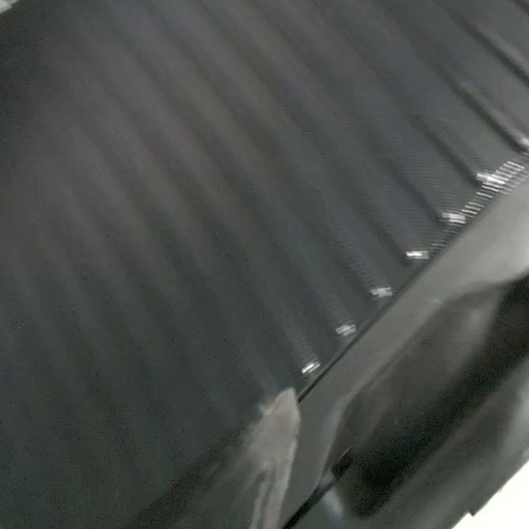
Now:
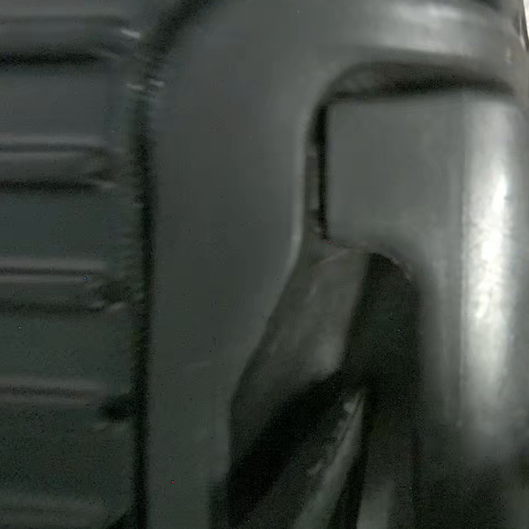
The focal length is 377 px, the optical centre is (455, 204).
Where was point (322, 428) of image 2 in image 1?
moved
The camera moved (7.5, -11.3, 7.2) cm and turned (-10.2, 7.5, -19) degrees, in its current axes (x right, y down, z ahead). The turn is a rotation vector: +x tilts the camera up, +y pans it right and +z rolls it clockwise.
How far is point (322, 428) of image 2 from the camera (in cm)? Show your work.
In image 1: it moved, so can't triangulate
Depth ≈ 7.8 cm
